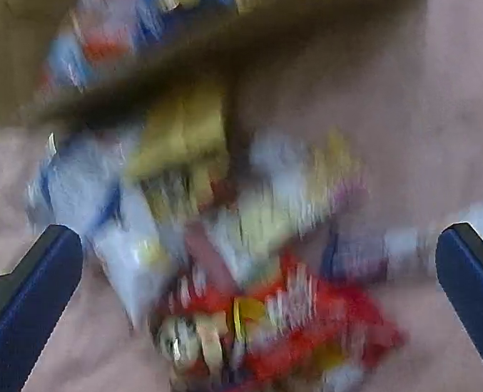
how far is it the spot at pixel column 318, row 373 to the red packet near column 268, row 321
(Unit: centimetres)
Roughly 3.4 centimetres
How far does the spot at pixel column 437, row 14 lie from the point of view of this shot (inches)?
Roughly 7.6 inches
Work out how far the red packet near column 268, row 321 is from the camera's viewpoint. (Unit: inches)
Roughly 7.3 inches
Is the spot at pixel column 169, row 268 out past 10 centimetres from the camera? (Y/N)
Y
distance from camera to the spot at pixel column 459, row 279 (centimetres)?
Roughly 9.8 centimetres
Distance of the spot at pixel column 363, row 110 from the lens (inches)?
Roughly 8.4 inches
